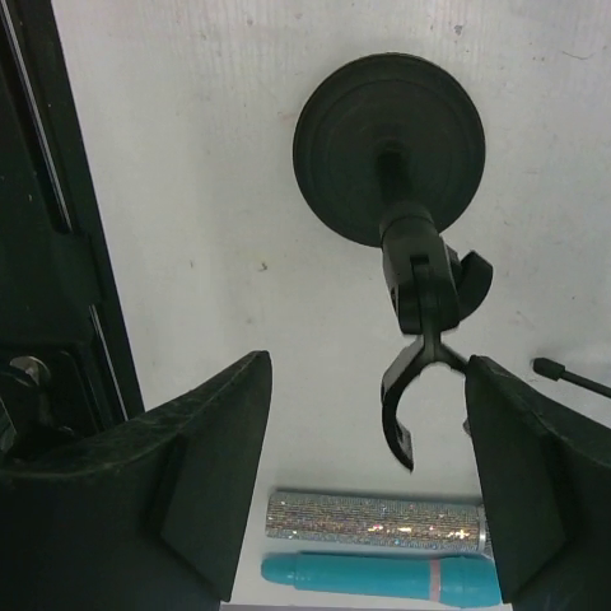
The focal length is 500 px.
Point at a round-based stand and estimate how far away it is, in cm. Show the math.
Position in the image: (388, 102)
Opposite edges: (294, 168), (481, 126)
Span in pixels = sqrt((481 - 294)**2 + (168 - 126)**2) = 192 px
True span ~ 11.4 cm
Depth = focal length * true span / span in pixels = 500 * 11.4 / 192 = 29.7 cm
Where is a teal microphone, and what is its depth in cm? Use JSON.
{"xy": [453, 579], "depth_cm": 47.7}
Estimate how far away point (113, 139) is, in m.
0.305
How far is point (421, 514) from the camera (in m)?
0.441
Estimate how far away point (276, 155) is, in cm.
31.0
